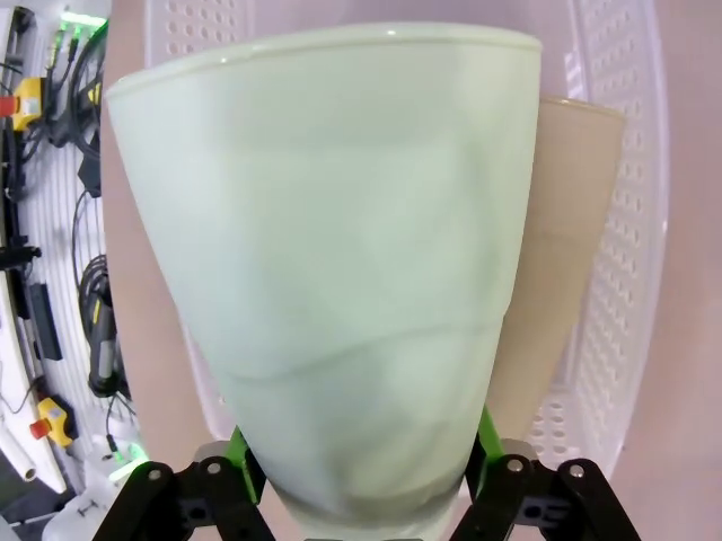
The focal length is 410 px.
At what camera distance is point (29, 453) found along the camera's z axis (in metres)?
0.716

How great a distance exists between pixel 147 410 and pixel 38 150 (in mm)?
554

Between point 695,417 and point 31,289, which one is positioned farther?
point 31,289

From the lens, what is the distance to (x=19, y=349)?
61.5 centimetres

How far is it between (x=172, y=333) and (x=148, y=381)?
0.069 m

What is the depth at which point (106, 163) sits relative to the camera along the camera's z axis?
29.5 cm

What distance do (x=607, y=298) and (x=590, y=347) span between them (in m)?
0.030

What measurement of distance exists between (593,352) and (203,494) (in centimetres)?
21.0

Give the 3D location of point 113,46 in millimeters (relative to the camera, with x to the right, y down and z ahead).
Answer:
(-220, -210, 270)

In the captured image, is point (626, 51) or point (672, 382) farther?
point (672, 382)

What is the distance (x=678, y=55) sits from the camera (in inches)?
5.99

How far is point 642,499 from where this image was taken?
0.211 meters

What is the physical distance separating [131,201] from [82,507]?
0.508 m

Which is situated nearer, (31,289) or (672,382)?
(672,382)

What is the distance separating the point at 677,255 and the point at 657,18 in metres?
0.137

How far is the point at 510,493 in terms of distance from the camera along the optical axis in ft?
0.270

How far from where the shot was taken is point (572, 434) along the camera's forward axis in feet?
0.722

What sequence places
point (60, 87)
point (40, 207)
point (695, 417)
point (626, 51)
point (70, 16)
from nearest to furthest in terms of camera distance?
point (626, 51) < point (695, 417) < point (70, 16) < point (60, 87) < point (40, 207)

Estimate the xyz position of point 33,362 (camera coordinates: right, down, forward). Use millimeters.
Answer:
(-700, 165, 658)

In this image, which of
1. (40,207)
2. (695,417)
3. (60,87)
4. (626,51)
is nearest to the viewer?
(626,51)

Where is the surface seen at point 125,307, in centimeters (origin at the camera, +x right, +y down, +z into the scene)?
(-20.9, 2.0, 32.0)

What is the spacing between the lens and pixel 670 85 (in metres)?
0.159

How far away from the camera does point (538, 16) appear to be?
175 mm
